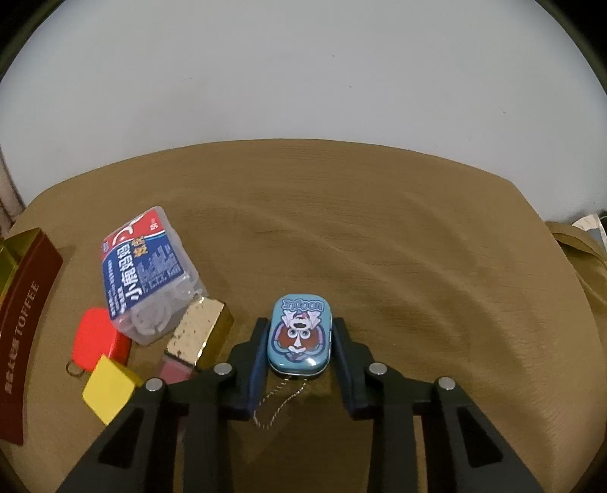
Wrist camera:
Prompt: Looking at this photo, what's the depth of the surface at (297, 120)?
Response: 291 millimeters

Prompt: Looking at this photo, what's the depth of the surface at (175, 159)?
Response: 277 millimeters

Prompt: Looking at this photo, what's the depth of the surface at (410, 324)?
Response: 128 millimeters

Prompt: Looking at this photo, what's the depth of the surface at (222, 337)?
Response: 113 millimeters

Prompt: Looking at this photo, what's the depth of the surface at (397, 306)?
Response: 138 millimeters

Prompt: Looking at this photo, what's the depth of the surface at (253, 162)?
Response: 261 millimeters

